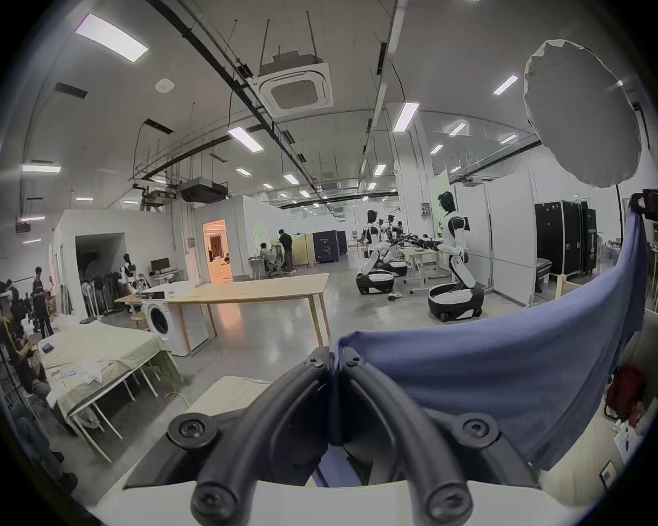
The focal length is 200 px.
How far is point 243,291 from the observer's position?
71.54 inches

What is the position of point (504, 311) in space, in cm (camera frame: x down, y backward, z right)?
(63.7, -186.6, 227.3)

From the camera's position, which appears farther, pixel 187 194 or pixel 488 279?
pixel 187 194

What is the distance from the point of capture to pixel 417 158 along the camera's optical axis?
4946 mm

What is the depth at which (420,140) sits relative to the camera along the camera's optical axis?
15.769 feet

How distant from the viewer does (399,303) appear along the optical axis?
9.741ft

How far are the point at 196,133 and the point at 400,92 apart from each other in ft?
20.03

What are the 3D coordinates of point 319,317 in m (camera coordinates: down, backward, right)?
(0.840, -3.004, -0.150)

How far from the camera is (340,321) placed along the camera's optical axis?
2706mm

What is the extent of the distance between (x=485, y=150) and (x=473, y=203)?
22.914ft

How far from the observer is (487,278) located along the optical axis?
104.66 inches

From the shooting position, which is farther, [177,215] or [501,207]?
[177,215]

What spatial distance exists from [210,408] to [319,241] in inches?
293.08

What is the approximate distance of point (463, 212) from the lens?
320.3 cm

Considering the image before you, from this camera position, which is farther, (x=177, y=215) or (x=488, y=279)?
(x=177, y=215)

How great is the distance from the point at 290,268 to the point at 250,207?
2.67m

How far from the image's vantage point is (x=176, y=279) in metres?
5.74
